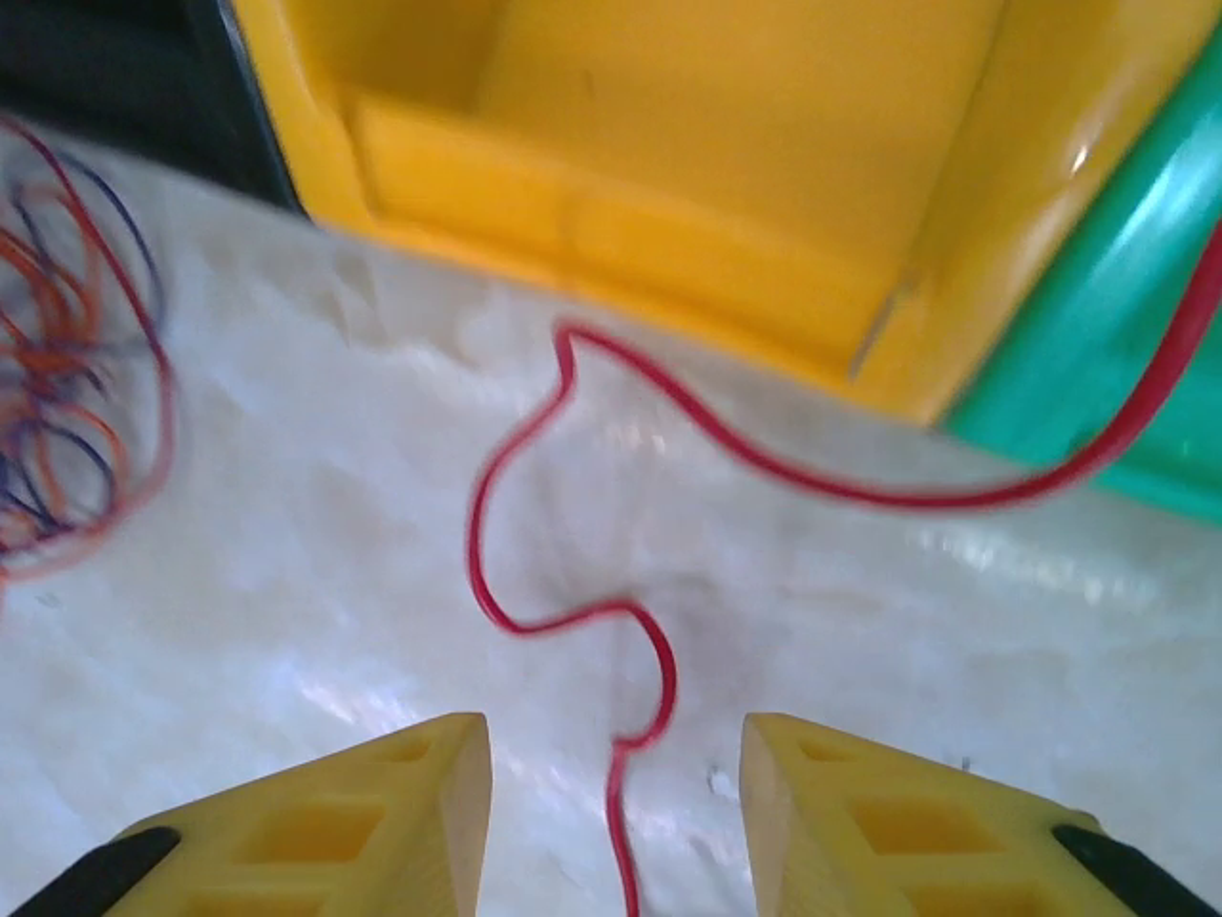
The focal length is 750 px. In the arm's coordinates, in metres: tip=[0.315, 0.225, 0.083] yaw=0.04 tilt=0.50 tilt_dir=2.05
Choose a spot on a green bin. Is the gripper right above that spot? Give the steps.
Green bin: at (1125, 249)
Where the gripper would land: (688, 631)
Offset right in the image ≈ 0.061 m
Offset up in the image ≈ 0.062 m
Image right, in the arm's axes = (cos(yaw), sin(yaw)) = (cos(0.04), sin(0.04)) = (0.999, 0.040)
Image up, in the arm's axes = (-sin(yaw), cos(yaw)) = (-0.040, 0.999)
Move = offset right · image right + offset up · image up = 0.061 · (0.999, 0.040) + 0.062 · (-0.040, 0.999) = (0.058, 0.064) m
Goal = tip + move = (0.315, 0.225) + (0.058, 0.064) = (0.373, 0.289) m
Length of the move = √(0.058² + 0.064²) = 0.086 m
Lined up (within 0.02 m)? 0.086 ≥ 0.02, so no
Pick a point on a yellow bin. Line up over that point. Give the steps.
Yellow bin: at (652, 115)
Where the gripper would land: (688, 631)
Offset right in the image ≈ -0.006 m
Offset up in the image ≈ 0.109 m
Image right, in the arm's axes = (cos(yaw), sin(yaw)) = (cos(0.04), sin(0.04)) = (0.999, 0.040)
Image up, in the arm's axes = (-sin(yaw), cos(yaw)) = (-0.040, 0.999)
Move = offset right · image right + offset up · image up = -0.006 · (0.999, 0.040) + 0.109 · (-0.040, 0.999) = (-0.010, 0.109) m
Goal = tip + move = (0.315, 0.225) + (-0.010, 0.109) = (0.305, 0.334) m
Length of the move = √((-0.010)² + 0.109²) = 0.109 m
Lined up before the move (within 0.02 m)? 0.109 ≥ 0.02, so no
